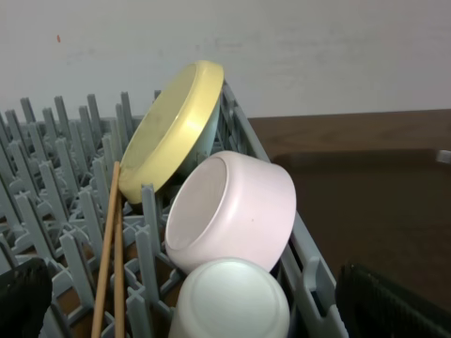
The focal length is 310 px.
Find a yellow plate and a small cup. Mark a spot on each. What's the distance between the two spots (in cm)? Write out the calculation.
Yellow plate: pixel (175, 120), depth: about 27.2 cm
Small cup: pixel (231, 304), depth: about 15.4 cm
Offset across the image: about 11.7 cm
Depth offset = 27.2 - 15.4 = 11.8 cm
Straight-line distance = sqrt(offset across the image^2 + depth offset^2) = sqrt(11.7^2 + 11.8^2) = 16.6 cm
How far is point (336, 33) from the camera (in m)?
0.543
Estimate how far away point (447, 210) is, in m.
0.356
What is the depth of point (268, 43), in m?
0.547
